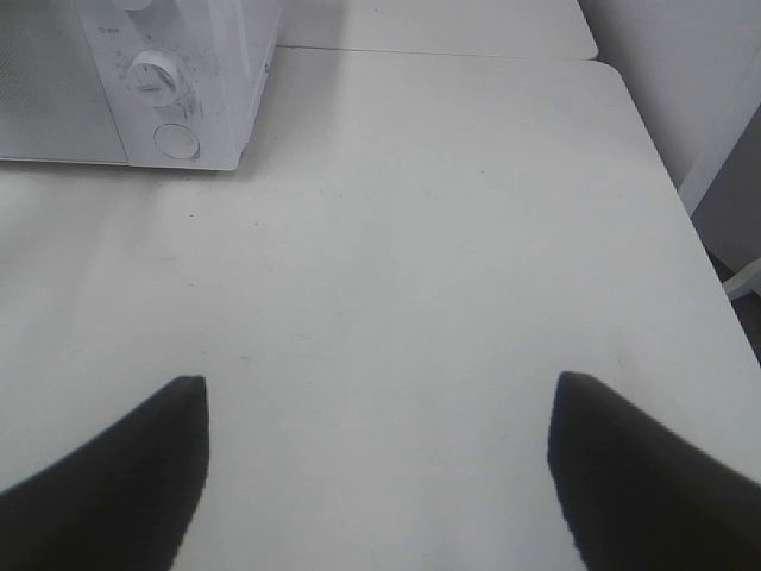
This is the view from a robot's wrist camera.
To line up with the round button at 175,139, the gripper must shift left.
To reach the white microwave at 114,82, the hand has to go left.
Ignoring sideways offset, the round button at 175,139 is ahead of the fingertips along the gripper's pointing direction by 0.403 metres.
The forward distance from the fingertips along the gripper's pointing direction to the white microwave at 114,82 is 0.379 metres.
